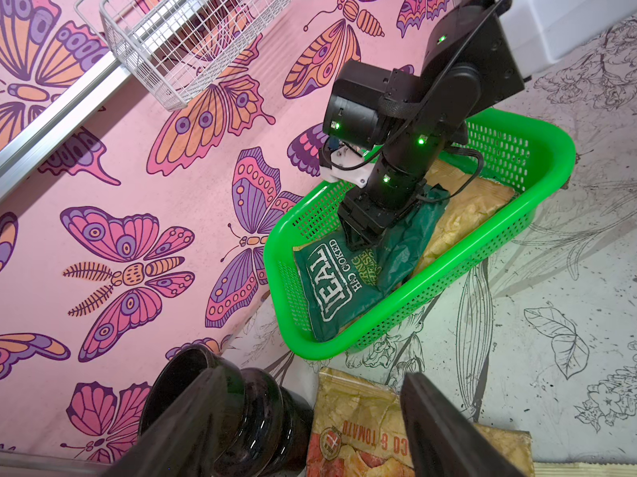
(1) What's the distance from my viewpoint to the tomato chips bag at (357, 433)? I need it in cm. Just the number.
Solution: 30.0
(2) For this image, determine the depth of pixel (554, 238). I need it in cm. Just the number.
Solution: 31.1
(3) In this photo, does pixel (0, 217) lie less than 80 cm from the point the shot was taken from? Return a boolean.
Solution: true
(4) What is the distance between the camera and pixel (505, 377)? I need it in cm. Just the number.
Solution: 26.9
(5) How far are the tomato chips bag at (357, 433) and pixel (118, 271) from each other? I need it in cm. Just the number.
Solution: 40.5
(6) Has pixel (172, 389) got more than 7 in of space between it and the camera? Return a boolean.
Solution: true
